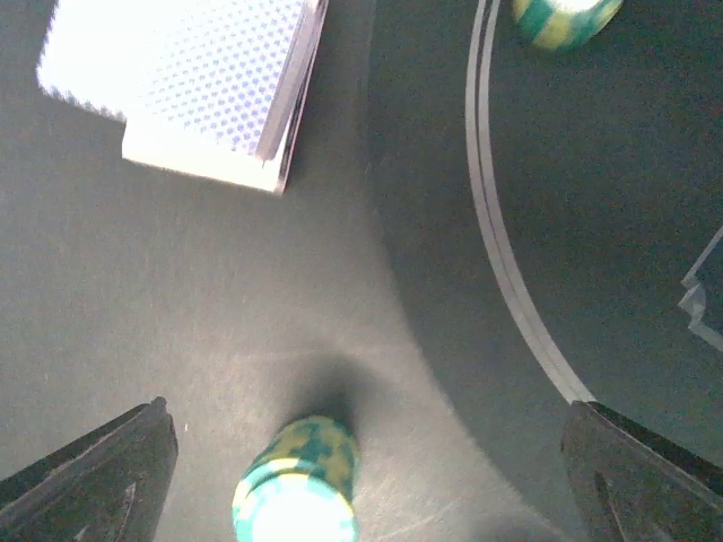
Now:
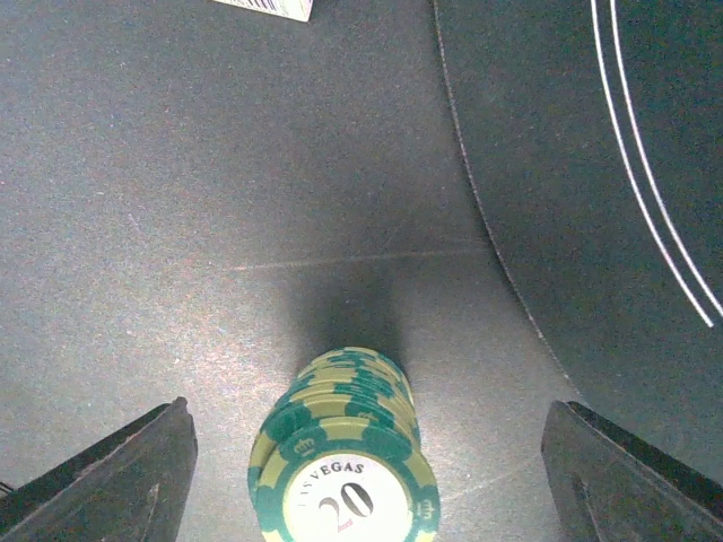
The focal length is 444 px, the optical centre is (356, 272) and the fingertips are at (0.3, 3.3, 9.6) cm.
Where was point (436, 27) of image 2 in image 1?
[370, 196]
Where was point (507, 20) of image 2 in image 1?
[419, 193]
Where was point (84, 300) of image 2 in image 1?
[119, 380]
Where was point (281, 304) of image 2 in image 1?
[263, 385]
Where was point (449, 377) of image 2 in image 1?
[387, 439]
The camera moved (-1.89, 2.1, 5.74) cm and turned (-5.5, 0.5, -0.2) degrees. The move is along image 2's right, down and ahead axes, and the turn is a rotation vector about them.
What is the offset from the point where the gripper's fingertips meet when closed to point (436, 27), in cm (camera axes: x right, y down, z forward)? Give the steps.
Same point in image 1: (370, 196)
Lens distortion: small
Corrected for the turn = (370, 196) rotated by (5.5, -0.5, 0.2) degrees = (367, 151)
Parallax in y = 151 - 27 = 124 px
Pixels from centre = 151 - 272 = -121 px
Depth = (focal length * move down - pixels from centre * move ahead) / parallax = (444 * 2.1 - (-121) * 5.74) / 124 = (932.4 - (-694.54)) / 124 = 1626.94 / 124 = 13.1 cm
Right of the camera = (x - centre x) * depth / focal length = (436 - 356) * 13.1 / 444 = 2.4 cm
Down from the camera = (y - centre y) * depth / focal length = (27 - 272) * 13.1 / 444 = -7.2 cm
From the fingertips = (right, down, depth) - fingertips = (2.4, -7.2, 13.1) - (0.3, 3.3, 9.6) = (2.1, -10.5, 3.5) cm
If I closed now, would that point be between the fingertips? no
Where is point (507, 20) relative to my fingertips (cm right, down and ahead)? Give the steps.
Same point in image 1: (419, 193)
Lens distortion: small
Corrected for the turn = (419, 193) rotated by (5.5, -0.5, 0.2) degrees = (417, 148)
Parallax in y = 148 - 20 = 128 px
Pixels from centre = 148 - 272 = -124 px
Depth = (focal length * move down - pixels from centre * move ahead) / parallax = (444 * 2.1 - (-124) * 5.74) / 128 = (932.4 - (-711.76)) / 128 = 1644.16 / 128 = 12.8 cm
Right of the camera = (x - centre x) * depth / focal length = (507 - 356) * 12.8 / 444 = 4.4 cm
Down from the camera = (y - centre y) * depth / focal length = (20 - 272) * 12.8 / 444 = -7.3 cm
From the fingertips = (right, down, depth) - fingertips = (4.4, -7.3, 12.8) - (0.3, 3.3, 9.6) = (4.1, -10.6, 3.2) cm
If I closed now, would that point be between the fingertips? no
